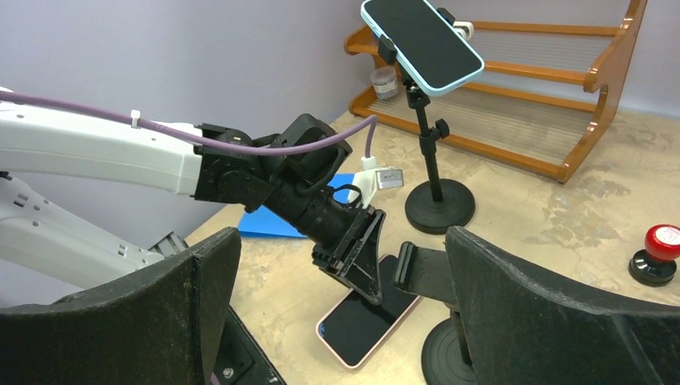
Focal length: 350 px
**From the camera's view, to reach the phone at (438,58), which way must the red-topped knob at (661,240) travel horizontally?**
left

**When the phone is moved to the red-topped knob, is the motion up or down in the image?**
down

